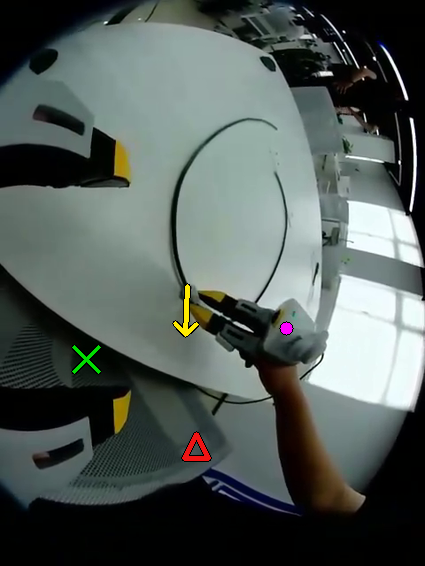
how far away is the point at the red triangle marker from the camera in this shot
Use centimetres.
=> 23.0
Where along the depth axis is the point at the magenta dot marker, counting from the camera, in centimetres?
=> 20.0
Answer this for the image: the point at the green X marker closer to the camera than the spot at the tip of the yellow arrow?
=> Yep
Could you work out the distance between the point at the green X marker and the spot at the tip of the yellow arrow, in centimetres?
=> 17.3
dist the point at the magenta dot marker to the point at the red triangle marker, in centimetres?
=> 25.1
